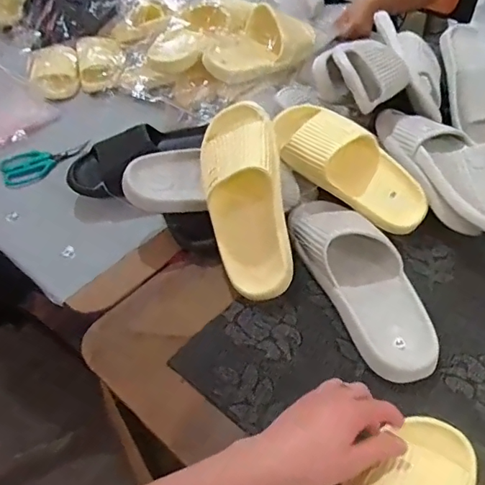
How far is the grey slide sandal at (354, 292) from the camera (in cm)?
59.7
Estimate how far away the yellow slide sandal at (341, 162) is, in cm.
67.2
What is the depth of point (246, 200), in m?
0.574
